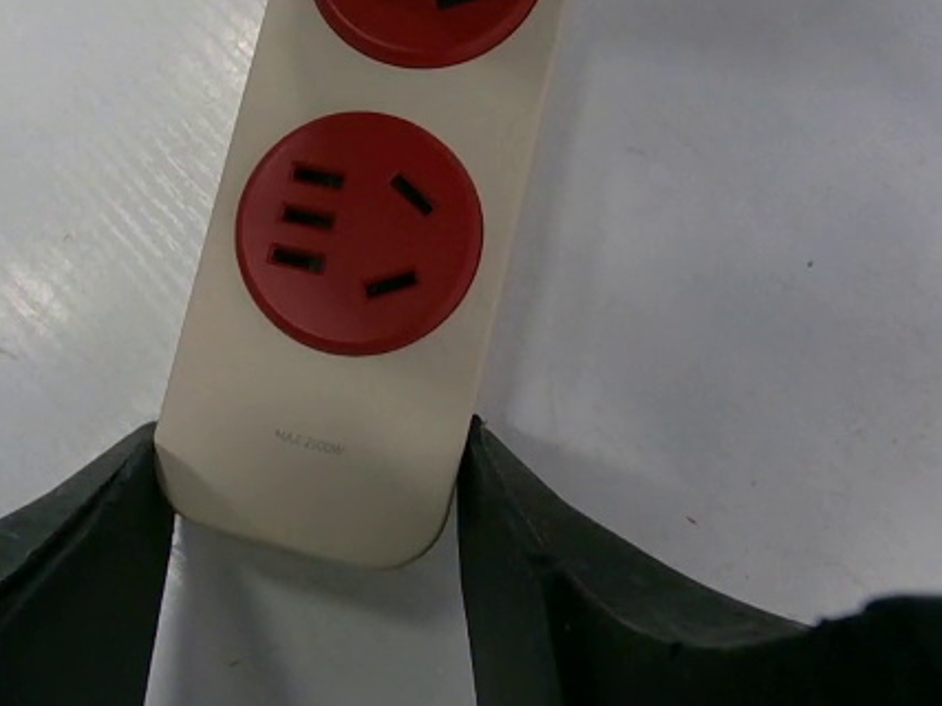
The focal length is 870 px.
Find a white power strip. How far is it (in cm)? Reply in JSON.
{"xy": [294, 446], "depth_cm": 12.9}
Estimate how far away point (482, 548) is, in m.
0.119
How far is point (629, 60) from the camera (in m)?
0.158
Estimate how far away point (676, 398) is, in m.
0.151
